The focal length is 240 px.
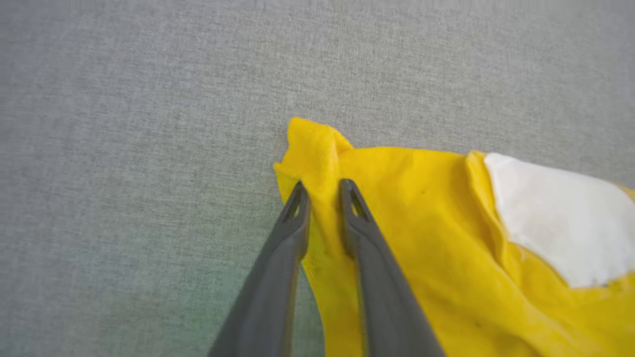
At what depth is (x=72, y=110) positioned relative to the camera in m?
0.105

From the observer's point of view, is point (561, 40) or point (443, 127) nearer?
point (443, 127)

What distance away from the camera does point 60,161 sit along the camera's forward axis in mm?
101

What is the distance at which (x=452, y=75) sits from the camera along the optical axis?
0.129 m

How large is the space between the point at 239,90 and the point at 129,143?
5.4cm

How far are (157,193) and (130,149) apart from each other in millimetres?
23

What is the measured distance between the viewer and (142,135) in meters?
0.106

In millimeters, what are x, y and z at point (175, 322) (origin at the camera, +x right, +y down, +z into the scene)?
(-59, 66, 98)

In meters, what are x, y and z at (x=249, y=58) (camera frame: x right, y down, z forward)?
(-0.033, -0.054, 0.118)

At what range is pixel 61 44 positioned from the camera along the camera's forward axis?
110mm

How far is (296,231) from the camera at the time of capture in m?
0.079

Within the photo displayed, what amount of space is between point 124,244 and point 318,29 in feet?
0.446

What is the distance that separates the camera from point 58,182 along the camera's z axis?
100 millimetres

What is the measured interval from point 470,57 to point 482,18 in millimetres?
31

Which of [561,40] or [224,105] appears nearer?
[224,105]

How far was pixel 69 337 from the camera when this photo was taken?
0.305 ft

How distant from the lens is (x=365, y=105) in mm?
120

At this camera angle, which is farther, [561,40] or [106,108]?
[561,40]

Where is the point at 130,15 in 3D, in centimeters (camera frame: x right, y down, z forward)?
(-9.4, -7.6, 11.6)

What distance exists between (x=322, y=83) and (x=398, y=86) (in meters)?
0.040

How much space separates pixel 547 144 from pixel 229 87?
0.172 m
